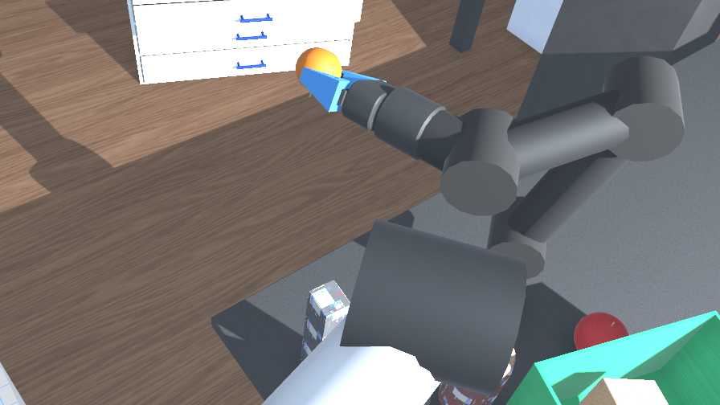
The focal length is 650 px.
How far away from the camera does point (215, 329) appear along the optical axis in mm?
1007

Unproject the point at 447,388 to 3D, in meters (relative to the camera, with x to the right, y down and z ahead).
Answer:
(0.123, 0.261, 0.907)

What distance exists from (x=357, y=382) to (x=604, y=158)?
0.503 metres

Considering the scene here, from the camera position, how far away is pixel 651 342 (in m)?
0.906

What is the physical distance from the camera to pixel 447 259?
1.359 feet

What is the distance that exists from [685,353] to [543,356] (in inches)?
8.09

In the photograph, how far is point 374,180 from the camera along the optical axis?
2.212m

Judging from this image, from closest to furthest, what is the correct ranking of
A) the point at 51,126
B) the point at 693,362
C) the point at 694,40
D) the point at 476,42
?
the point at 693,362, the point at 694,40, the point at 51,126, the point at 476,42

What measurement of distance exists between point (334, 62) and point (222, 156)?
1446 mm

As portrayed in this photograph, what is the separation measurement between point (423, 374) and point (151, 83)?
7.249ft

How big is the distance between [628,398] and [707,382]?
18.1cm

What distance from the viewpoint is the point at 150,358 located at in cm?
168.4

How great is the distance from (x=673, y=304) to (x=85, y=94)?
2.013 m

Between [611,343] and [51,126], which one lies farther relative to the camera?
[51,126]

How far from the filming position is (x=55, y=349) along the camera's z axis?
5.469 ft

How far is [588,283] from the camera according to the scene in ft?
3.722

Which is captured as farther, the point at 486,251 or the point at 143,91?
the point at 143,91

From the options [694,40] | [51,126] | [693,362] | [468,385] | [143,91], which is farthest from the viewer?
[143,91]

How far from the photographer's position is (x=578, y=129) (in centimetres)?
71.6

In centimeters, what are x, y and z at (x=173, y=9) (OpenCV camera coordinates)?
(-60.6, -62.7, 210.0)

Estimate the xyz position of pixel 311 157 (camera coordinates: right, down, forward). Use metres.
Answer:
(-0.169, -0.158, 2.248)

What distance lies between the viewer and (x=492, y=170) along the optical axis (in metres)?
0.685
